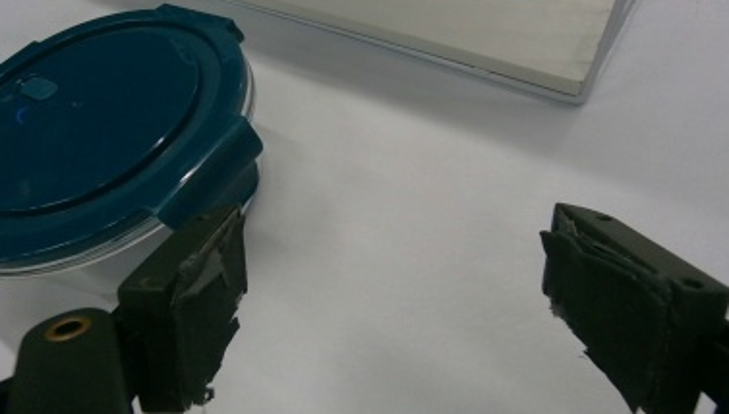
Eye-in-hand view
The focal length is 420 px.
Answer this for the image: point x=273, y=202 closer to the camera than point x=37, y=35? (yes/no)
Yes.
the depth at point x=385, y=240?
About 20.5 cm.
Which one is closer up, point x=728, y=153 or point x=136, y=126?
Point x=136, y=126.
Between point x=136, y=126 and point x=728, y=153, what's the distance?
About 27.1 cm.
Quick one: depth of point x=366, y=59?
About 28.2 cm.
